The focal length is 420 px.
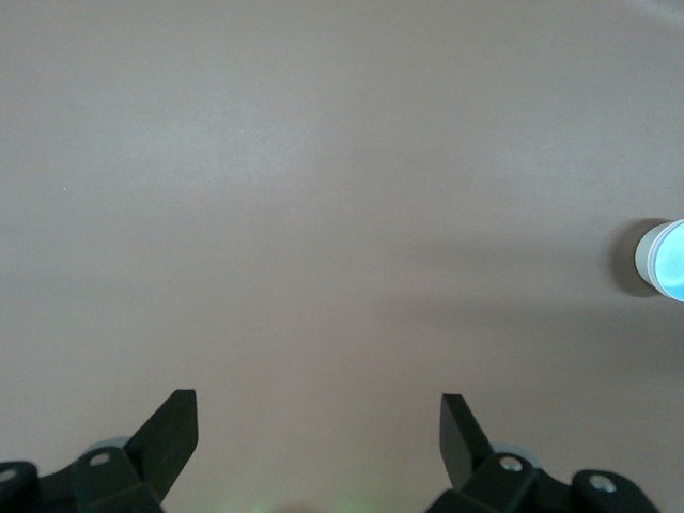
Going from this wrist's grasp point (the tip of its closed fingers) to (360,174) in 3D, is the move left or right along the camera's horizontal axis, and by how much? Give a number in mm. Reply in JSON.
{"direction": "right", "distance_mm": 33}

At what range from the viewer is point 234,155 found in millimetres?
613

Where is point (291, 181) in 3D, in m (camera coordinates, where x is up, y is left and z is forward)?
(0.119, 0.081, 0.617)

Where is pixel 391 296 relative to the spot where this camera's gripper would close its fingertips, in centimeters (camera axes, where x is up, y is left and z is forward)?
(0.7, -8.2, 47.7)

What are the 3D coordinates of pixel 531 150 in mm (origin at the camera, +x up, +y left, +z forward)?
(162, -272, 602)

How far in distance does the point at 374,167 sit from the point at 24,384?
67.1 centimetres

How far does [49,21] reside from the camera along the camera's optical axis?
587mm

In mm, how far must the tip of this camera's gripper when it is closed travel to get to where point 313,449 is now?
579

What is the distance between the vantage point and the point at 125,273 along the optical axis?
0.65 m

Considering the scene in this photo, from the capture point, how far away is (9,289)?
2.140 ft

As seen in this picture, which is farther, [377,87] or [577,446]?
[577,446]

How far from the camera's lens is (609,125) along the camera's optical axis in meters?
0.59

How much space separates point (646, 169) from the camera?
60.2 centimetres

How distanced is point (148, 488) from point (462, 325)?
60.1 cm

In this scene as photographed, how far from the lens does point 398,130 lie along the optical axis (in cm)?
60.2

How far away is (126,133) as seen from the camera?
0.61 m

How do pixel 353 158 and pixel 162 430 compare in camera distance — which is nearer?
pixel 162 430

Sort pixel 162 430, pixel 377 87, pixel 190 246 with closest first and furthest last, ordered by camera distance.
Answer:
pixel 162 430
pixel 377 87
pixel 190 246

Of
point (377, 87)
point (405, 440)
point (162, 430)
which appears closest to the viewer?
point (162, 430)

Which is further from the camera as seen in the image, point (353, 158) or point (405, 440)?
point (405, 440)

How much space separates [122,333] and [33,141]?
1.046 ft

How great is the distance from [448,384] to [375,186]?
333mm

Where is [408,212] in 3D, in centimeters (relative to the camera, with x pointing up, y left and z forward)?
(7.3, -9.5, 62.0)

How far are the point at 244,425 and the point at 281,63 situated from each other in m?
0.57

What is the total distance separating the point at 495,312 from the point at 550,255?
11.9 cm

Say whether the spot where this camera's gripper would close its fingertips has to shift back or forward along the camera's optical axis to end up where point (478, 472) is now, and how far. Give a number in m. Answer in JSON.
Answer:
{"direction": "back", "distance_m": 0.059}

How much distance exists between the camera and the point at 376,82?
1.942 ft
